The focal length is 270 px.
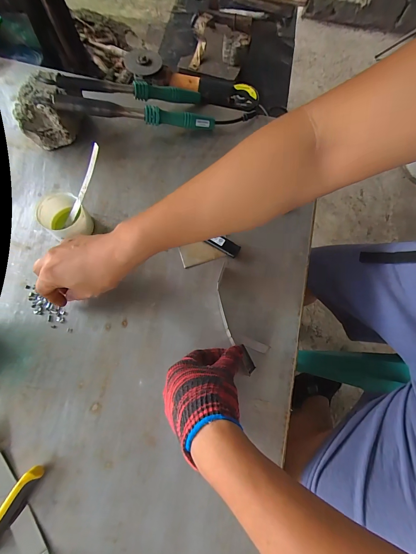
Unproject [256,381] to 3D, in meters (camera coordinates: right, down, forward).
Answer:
(0.068, 0.148, 0.384)

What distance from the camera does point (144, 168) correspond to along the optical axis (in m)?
0.492

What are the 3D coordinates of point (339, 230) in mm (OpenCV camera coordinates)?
(642, -226, 1333)

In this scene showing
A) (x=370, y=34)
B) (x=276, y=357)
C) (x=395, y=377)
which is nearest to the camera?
(x=276, y=357)

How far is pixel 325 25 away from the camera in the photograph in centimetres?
202.3

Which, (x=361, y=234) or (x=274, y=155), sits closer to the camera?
(x=274, y=155)

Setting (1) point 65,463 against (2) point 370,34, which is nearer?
(1) point 65,463

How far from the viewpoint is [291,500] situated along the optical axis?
200mm

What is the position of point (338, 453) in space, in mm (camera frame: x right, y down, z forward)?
(176, 238, 368)

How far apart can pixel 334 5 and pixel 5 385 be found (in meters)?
2.945

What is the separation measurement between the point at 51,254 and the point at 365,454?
1.544ft

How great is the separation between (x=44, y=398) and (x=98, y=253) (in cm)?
22.0

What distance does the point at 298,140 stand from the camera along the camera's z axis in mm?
261

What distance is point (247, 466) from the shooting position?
0.715 feet

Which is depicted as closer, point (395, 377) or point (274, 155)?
point (274, 155)

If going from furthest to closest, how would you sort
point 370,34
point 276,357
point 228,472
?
point 370,34
point 276,357
point 228,472

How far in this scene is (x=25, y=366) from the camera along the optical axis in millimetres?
381

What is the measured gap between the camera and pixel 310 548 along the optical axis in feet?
0.593

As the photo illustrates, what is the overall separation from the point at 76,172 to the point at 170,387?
40.9 centimetres

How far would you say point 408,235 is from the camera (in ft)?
4.490

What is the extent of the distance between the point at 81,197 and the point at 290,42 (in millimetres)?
993

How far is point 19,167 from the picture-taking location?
1.575 feet

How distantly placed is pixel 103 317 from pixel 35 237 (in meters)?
0.177
